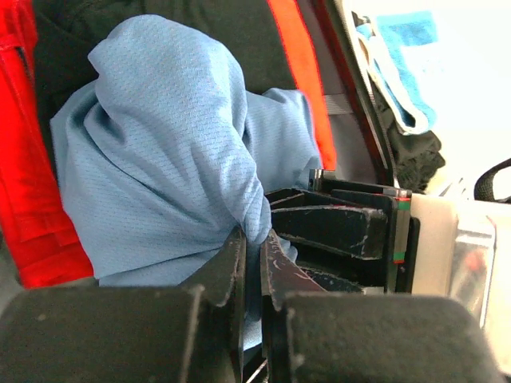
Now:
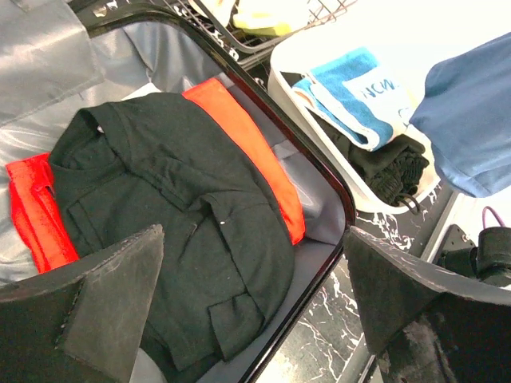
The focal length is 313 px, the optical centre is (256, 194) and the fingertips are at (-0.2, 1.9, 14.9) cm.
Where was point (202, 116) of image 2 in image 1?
[269, 23]
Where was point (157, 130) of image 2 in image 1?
[214, 22]
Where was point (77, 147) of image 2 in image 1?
[93, 3]
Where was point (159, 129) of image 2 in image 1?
[216, 22]
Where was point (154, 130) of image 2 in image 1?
[210, 20]
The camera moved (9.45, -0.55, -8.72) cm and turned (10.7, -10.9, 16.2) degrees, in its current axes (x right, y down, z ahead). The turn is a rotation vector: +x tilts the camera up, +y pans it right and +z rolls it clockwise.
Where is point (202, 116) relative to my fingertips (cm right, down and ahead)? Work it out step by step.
Match in image 1: (269, 23)
Lens distortion: small
Corrected for the turn = (269, 23) rotated by (-10.7, 10.9, -16.2) degrees = (288, 85)
Parallax in x = 288 - 202 = 86 px
Pixels from centre = 288 - 256 = 32 px
Depth = (focal length * move right - pixels from centre * move ahead) / parallax = (313 * 9.45 - 32 * (-8.72)) / 86 = (2957.85 - (-279.04)) / 86 = 3236.89 / 86 = 37.6 cm
Right of the camera = (x - centre x) * depth / focal length = (202 - 256) * 37.6 / 313 = -6.5 cm
Down from the camera = (y - centre y) * depth / focal length = (116 - 194) * 37.6 / 313 = -9.4 cm
From the fingertips = (right, down, depth) - fingertips = (-6.5, -9.4, 37.6) - (-0.2, 1.9, 14.9) = (-6.3, -11.3, 22.7) cm
Would the fingertips close on that exact spot? no
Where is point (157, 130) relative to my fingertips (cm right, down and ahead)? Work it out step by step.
Match in image 1: (214, 22)
Lens distortion: small
Corrected for the turn = (214, 22) rotated by (-10.7, 10.9, -16.2) degrees = (240, 102)
Parallax in x = 240 - 157 = 83 px
Pixels from centre = 240 - 256 = -16 px
Depth = (focal length * move right - pixels from centre * move ahead) / parallax = (313 * 9.45 - (-16) * (-8.72)) / 83 = (2957.85 - 139.52) / 83 = 2818.33 / 83 = 34.0 cm
Right of the camera = (x - centre x) * depth / focal length = (157 - 256) * 34.0 / 313 = -10.8 cm
Down from the camera = (y - centre y) * depth / focal length = (130 - 194) * 34.0 / 313 = -7.0 cm
From the fingertips = (right, down, depth) - fingertips = (-10.8, -7.0, 34.0) - (-0.2, 1.9, 14.9) = (-10.6, -8.9, 19.1) cm
Would the fingertips close on that exact spot? no
